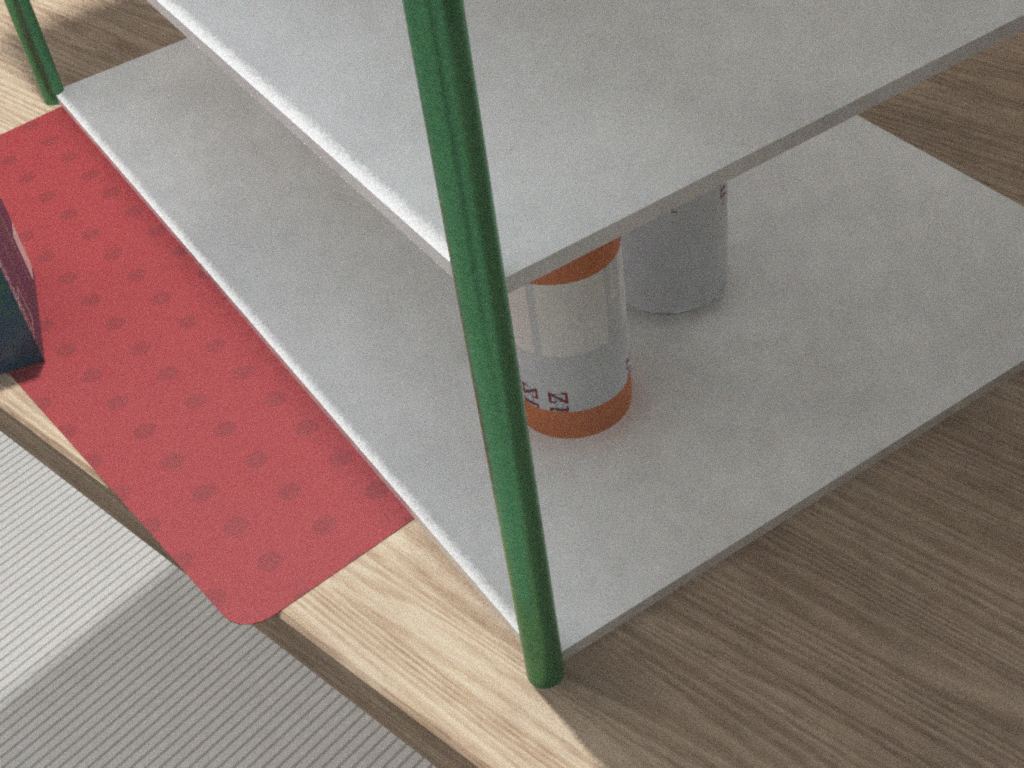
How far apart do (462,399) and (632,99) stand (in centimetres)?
18.9

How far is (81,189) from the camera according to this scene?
728 mm

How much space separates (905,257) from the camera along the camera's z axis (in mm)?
600

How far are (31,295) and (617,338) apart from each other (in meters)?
0.299

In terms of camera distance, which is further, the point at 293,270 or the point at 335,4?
the point at 293,270

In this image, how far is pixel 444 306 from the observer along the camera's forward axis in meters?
0.613

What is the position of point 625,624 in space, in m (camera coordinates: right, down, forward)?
(0.040, 0.085, 0.480)

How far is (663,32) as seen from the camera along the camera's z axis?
439 millimetres

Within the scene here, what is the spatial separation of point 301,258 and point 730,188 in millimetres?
209

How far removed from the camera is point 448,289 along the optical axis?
621mm

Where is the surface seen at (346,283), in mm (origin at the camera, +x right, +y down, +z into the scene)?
(-77, -47, 633)

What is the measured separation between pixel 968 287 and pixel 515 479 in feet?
0.918

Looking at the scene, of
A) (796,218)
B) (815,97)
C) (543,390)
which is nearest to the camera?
(815,97)

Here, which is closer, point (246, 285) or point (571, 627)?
point (571, 627)

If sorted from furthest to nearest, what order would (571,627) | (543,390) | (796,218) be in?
(796,218), (543,390), (571,627)

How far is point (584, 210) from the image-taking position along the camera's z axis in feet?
1.224

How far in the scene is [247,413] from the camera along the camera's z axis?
58.3cm

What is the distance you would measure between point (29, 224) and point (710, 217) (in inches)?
14.46

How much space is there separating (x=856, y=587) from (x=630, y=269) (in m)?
0.170

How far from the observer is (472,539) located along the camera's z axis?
51.0 centimetres

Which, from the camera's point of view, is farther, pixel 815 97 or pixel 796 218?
pixel 796 218

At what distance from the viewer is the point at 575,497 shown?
0.519 m

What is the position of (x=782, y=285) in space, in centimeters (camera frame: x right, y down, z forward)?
(11.9, -4.3, 59.6)
